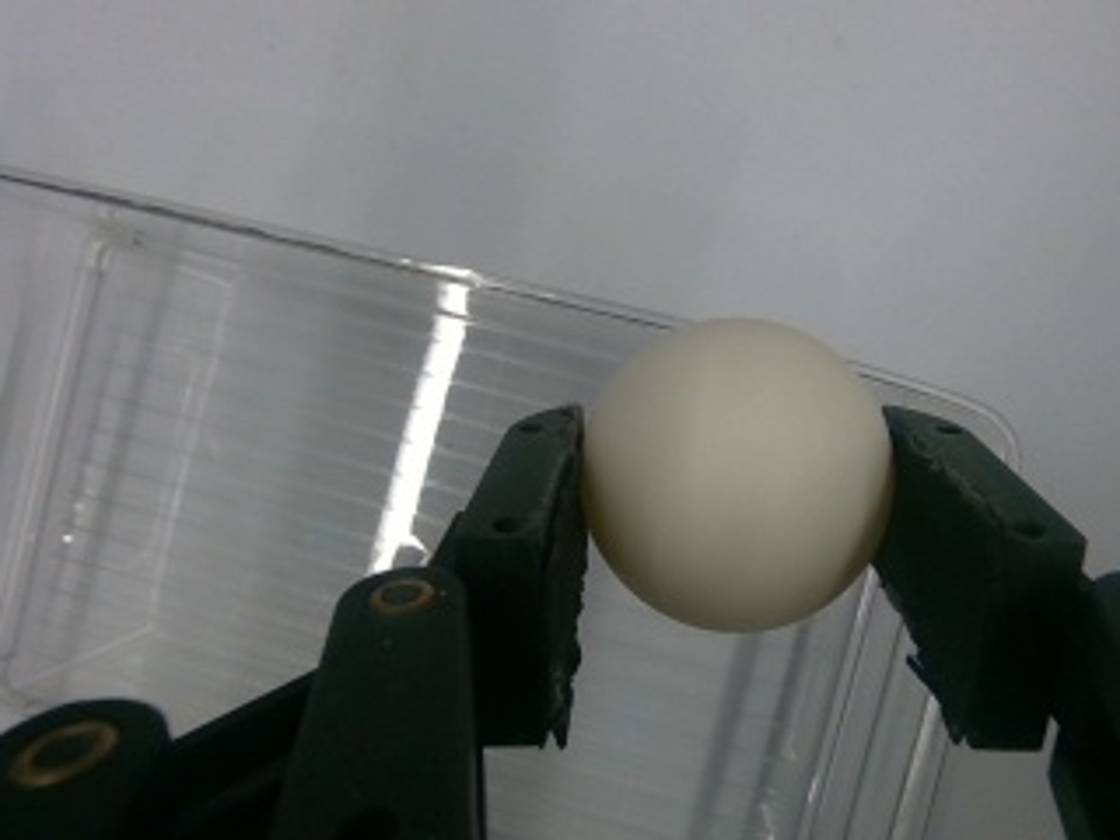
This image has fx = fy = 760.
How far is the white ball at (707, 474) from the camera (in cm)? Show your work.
Real size ≈ 3.3 cm
Edges: (586, 474), (890, 474)
Apparent size = 890 - 586 = 304 px
Depth = focal length · real size / apparent size = 760 · 3.3 / 304 = 8.2 cm
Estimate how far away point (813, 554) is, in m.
0.078
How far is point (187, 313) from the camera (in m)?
0.235
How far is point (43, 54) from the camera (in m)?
0.238
